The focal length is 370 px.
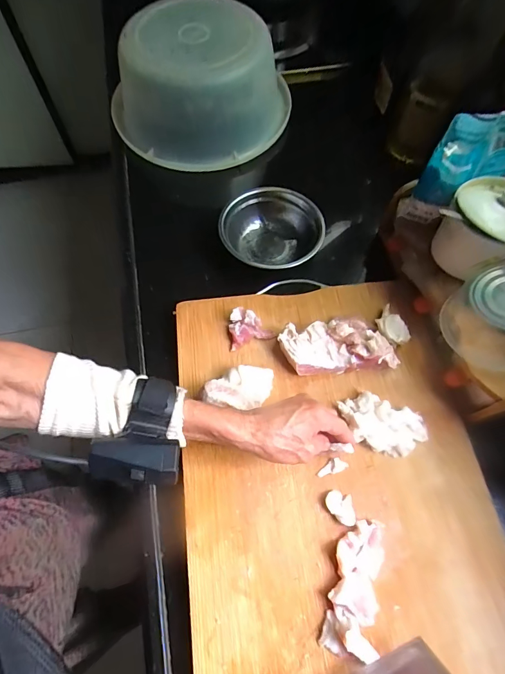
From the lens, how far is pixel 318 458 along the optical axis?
41.2 cm

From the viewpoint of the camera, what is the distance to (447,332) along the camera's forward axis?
1.427ft

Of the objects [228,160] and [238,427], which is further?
[228,160]

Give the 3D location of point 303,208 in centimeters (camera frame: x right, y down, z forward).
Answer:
(7.8, -19.7, 57.9)

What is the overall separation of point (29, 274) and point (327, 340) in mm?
1845

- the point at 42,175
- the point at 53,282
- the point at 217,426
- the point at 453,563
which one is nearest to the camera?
the point at 217,426

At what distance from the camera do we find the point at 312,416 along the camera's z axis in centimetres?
34.6

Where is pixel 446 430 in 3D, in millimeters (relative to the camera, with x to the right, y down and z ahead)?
(230, 112, 438)

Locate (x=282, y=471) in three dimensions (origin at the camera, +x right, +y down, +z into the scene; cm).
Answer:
(3.4, 15.3, 40.9)

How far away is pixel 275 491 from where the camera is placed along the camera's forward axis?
0.40 meters

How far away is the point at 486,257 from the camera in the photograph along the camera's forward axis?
420 millimetres

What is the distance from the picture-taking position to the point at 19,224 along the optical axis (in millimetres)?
1712

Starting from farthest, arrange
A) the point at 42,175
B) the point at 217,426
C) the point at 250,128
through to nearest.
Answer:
the point at 42,175 > the point at 250,128 > the point at 217,426

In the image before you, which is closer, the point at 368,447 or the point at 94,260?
the point at 368,447

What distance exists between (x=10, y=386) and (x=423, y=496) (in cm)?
41.9

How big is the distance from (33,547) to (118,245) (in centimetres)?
162.5

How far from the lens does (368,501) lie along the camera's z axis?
39.8 cm

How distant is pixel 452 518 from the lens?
0.39m

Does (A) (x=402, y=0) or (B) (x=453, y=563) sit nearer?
(B) (x=453, y=563)

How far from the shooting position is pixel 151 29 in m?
0.65

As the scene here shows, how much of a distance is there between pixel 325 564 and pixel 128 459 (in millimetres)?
236

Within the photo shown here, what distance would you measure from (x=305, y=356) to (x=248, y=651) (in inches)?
11.99

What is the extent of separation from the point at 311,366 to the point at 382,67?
1.790 feet
